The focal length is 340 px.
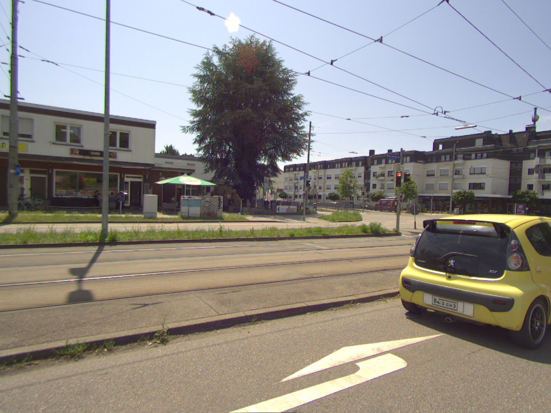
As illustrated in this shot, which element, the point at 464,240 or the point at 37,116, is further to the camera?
the point at 37,116

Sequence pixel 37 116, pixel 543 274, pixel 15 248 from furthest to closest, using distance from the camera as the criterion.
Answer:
1. pixel 37 116
2. pixel 15 248
3. pixel 543 274

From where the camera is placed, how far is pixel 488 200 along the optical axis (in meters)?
63.1

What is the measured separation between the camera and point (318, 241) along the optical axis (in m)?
12.2

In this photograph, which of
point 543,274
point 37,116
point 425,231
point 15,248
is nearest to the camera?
point 543,274

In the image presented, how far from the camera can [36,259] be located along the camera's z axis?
281 inches

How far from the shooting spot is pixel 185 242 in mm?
10311

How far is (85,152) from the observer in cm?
2418

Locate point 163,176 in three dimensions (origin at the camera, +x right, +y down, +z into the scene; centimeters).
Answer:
(-1010, -258, 3038)

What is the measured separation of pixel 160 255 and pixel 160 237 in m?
2.20

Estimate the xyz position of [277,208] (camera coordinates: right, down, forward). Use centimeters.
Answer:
(10, 20, 3012)

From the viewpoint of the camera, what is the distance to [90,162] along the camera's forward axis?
26.2m

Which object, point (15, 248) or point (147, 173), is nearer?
point (15, 248)

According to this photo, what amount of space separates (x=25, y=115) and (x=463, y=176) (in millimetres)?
69444

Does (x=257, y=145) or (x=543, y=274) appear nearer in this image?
(x=543, y=274)

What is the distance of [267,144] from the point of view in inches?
1433

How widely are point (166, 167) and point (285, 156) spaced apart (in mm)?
15176

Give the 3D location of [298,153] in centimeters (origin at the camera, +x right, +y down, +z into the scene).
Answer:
(277, -632, 4197)

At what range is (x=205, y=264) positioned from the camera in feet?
24.4

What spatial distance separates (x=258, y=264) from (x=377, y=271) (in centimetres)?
260

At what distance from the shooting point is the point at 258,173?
125 feet

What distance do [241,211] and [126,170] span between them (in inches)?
394

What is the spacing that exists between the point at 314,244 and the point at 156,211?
1589 cm
